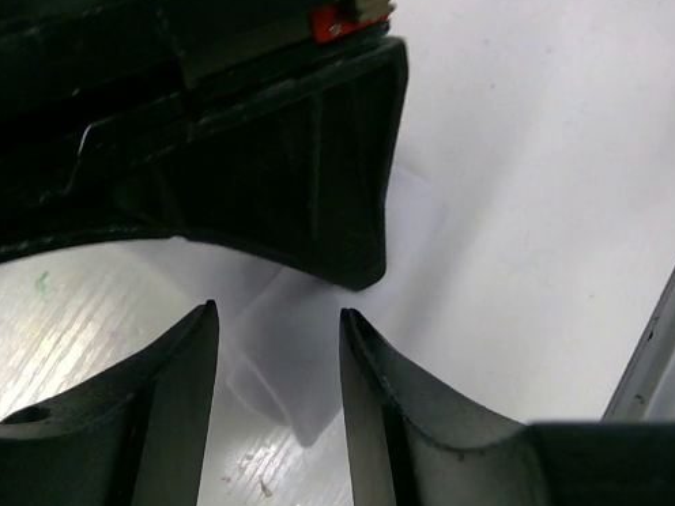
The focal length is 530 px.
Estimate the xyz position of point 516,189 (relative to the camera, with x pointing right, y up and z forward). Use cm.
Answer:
(7.3, 2.6, 22.3)

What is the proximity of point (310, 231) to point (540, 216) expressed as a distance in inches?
4.94

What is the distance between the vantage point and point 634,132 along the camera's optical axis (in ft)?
0.786

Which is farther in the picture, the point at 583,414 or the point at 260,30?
the point at 583,414

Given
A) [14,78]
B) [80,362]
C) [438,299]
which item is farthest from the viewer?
[438,299]

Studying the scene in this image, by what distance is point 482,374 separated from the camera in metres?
0.214

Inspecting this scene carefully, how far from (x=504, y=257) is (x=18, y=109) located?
0.610 feet

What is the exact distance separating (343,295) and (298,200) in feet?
0.257

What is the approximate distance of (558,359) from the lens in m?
0.223

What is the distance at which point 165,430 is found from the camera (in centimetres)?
9.0

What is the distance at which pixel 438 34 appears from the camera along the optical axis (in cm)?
21.9

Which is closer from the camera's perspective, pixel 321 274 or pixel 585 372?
pixel 321 274

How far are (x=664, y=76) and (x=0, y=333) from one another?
29.0cm

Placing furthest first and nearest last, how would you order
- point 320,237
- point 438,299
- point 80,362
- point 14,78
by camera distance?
point 438,299, point 80,362, point 320,237, point 14,78

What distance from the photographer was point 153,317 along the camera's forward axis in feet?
0.606

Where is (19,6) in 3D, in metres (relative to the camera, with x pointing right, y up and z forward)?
(-0.052, 0.041, 0.083)

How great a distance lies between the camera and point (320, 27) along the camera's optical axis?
0.105 m

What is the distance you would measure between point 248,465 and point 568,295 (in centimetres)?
14.5

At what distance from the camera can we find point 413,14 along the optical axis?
0.217m

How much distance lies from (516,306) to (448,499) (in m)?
0.179

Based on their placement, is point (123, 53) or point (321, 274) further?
point (321, 274)

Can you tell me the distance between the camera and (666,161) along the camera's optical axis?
0.796ft

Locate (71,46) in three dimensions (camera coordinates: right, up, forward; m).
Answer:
(-0.039, 0.030, 0.075)
